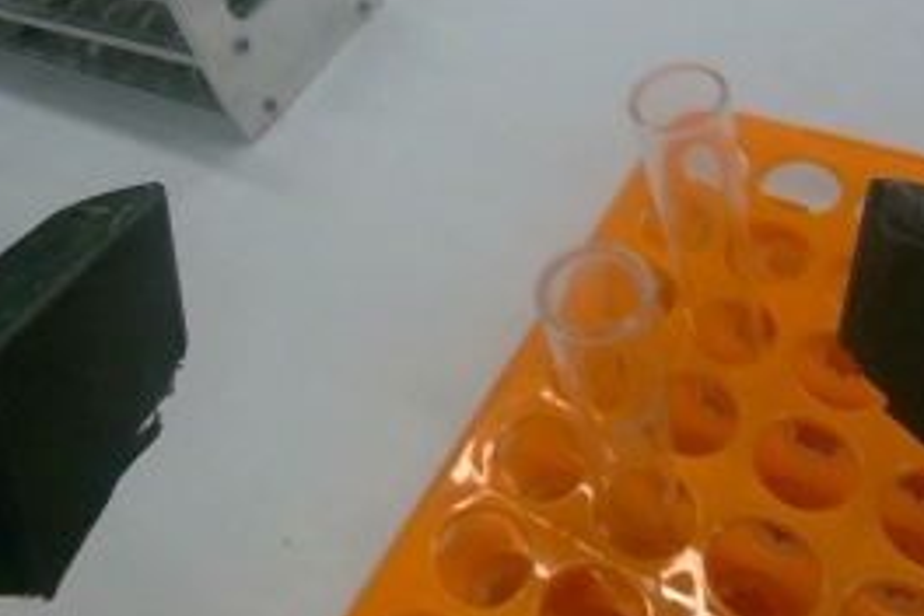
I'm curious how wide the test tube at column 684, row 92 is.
Roughly 14 millimeters.
